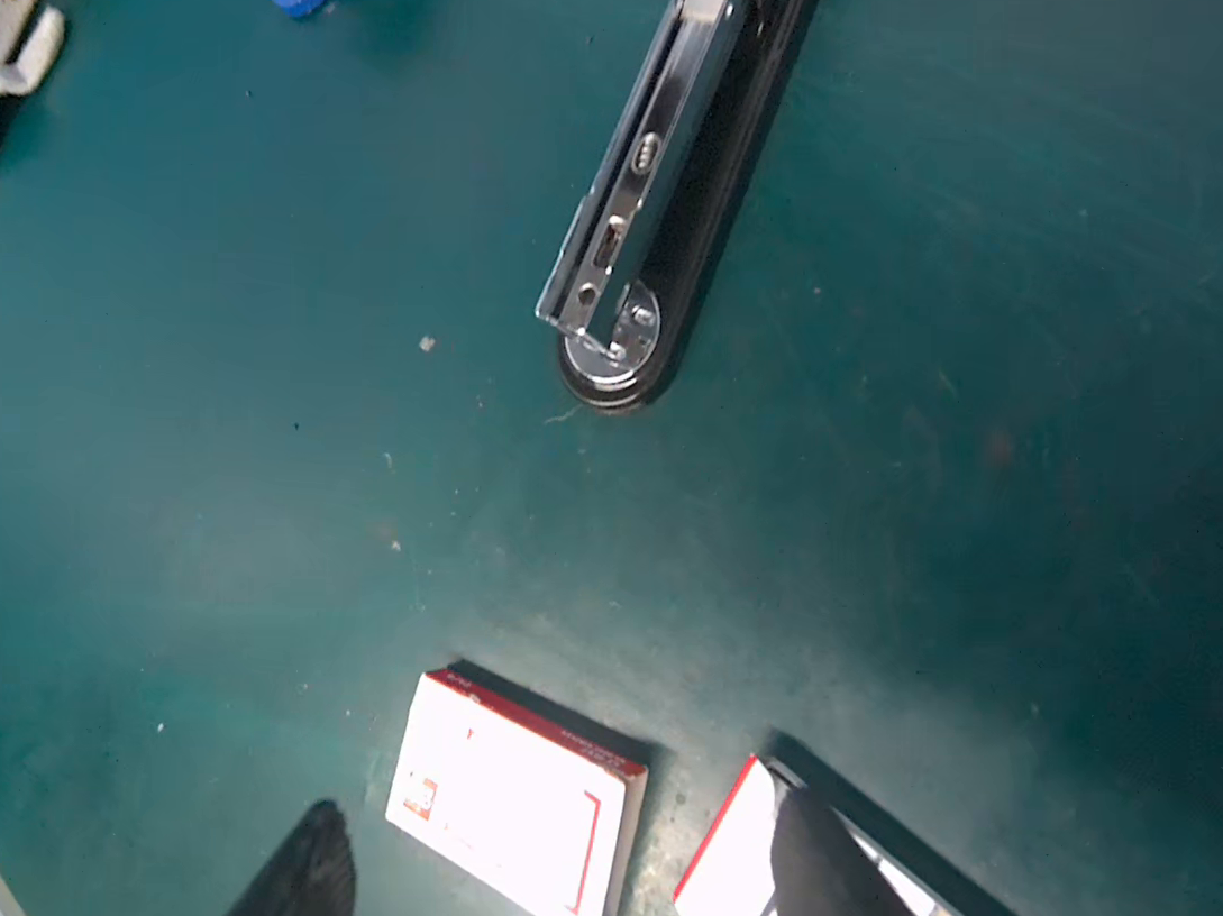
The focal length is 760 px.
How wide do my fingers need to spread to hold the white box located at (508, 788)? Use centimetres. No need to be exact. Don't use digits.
four centimetres
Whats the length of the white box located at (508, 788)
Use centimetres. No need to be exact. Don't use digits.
seven centimetres
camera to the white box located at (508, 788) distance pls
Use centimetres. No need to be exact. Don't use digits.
twenty centimetres
